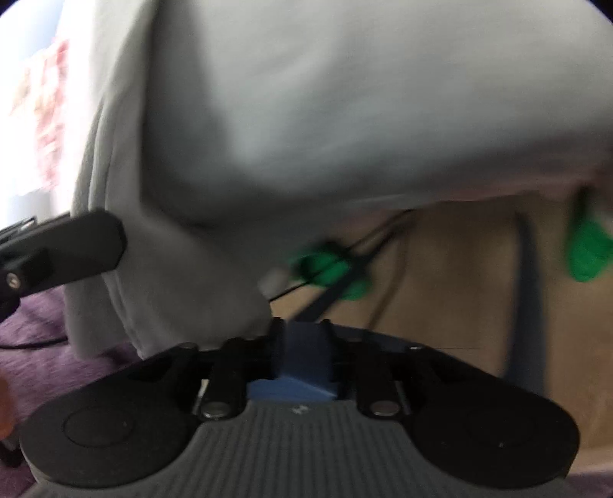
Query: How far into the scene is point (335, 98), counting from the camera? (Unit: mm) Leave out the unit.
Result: 73
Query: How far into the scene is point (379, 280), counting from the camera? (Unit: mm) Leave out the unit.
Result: 762
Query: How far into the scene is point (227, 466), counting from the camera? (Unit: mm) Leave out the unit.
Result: 39
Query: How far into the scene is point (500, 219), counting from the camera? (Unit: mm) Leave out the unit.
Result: 591
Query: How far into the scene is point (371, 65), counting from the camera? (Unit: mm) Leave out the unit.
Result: 63
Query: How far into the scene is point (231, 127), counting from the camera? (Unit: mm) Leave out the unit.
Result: 89
